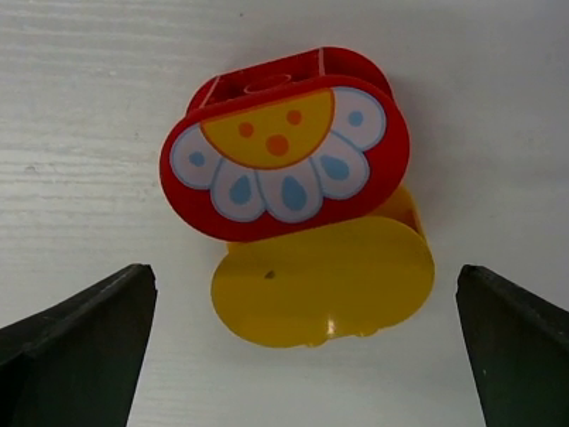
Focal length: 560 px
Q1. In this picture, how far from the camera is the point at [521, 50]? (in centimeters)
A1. 15 cm.

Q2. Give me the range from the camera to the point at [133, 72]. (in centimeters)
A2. 16 cm.

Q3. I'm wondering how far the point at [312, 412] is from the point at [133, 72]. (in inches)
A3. 6 in.

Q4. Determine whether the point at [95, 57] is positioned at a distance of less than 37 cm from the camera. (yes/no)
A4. Yes.

